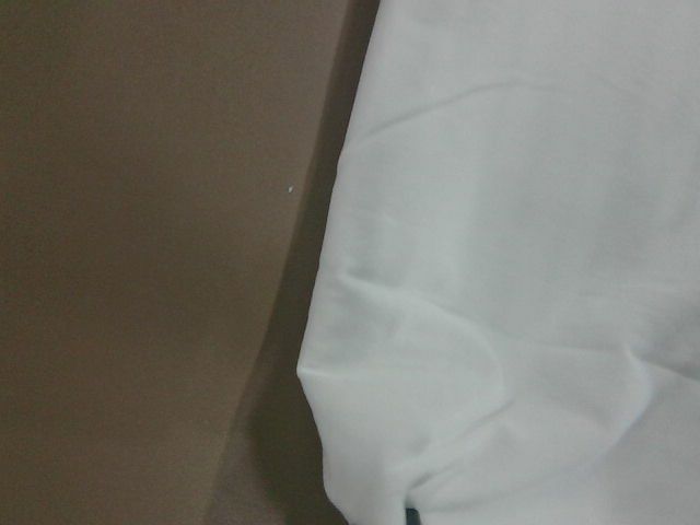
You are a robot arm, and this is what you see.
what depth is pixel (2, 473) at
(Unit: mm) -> Approximately 159 millimeters.
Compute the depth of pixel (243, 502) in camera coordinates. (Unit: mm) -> Approximately 181 millimeters.
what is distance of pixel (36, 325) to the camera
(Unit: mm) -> Approximately 161 millimeters.
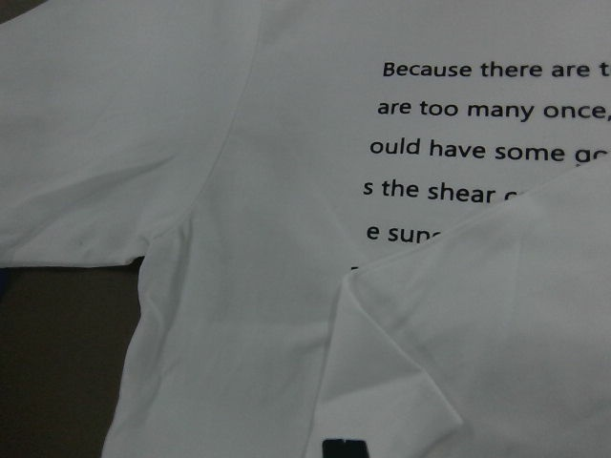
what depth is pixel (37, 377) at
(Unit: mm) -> Approximately 233 millimeters.
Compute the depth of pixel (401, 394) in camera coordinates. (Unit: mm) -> Approximately 189 millimeters.
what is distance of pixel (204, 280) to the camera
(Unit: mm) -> Approximately 226 millimeters.
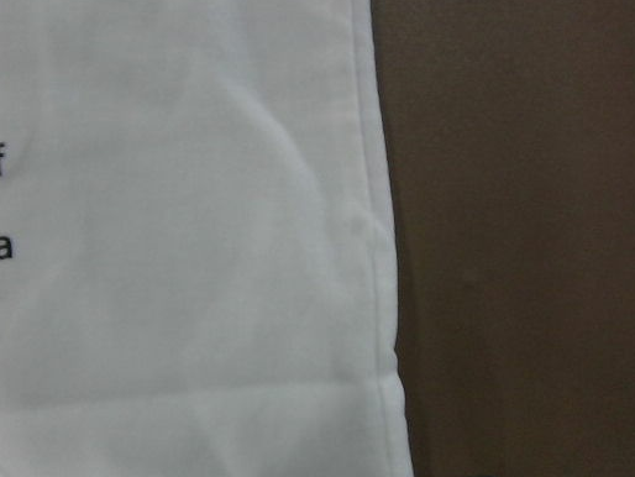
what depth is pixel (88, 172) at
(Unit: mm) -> Approximately 156 millimeters.
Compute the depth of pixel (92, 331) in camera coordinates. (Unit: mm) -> Approximately 157 millimeters.
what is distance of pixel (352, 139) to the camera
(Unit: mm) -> Approximately 153 millimeters.
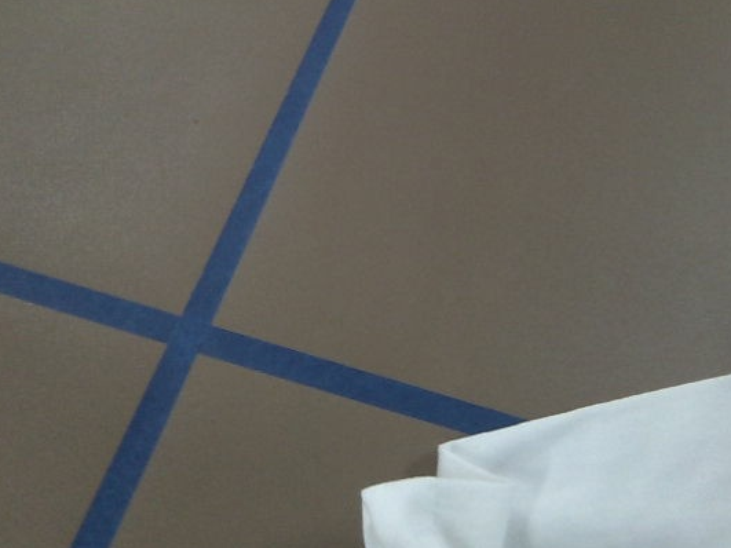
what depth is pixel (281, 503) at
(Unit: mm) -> Approximately 184 millimeters.
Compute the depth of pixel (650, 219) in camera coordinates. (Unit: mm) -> Approximately 236 millimeters.
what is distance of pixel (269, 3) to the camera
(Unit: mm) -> Approximately 270 millimeters.
